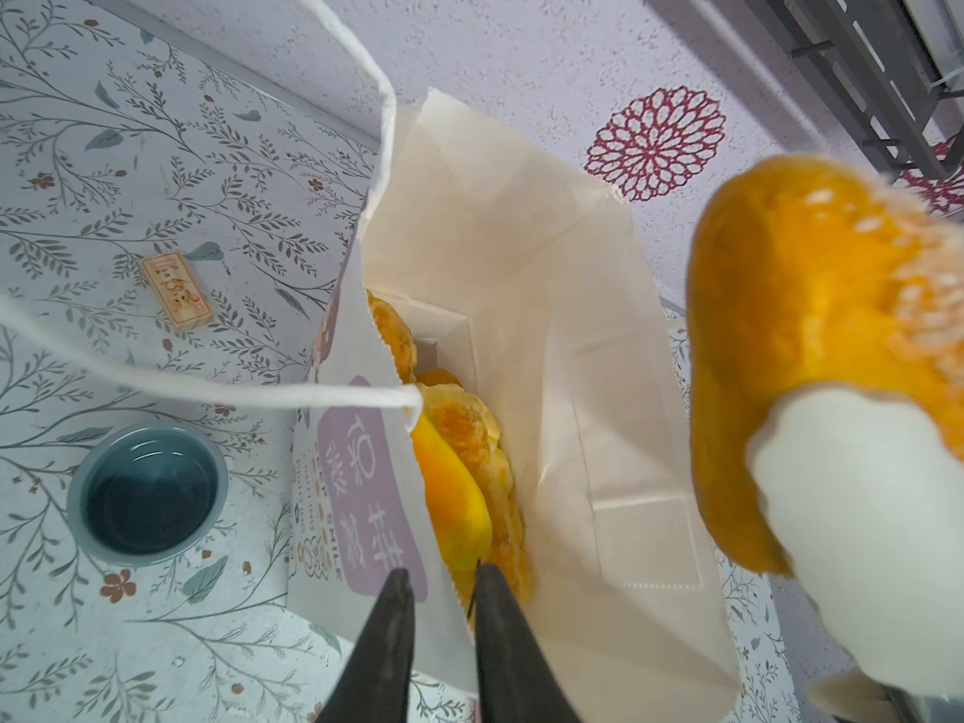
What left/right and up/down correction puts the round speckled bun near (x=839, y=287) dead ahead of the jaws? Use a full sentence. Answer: The sideways and vertical offset from the gripper's axis to the round speckled bun near (x=839, y=287) is 3.3 inches to the right and 2.5 inches up.
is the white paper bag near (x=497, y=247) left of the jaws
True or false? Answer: False
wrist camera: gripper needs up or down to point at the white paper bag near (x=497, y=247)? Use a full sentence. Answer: To be aimed dead at the white paper bag near (x=497, y=247), I should move in my camera view up.
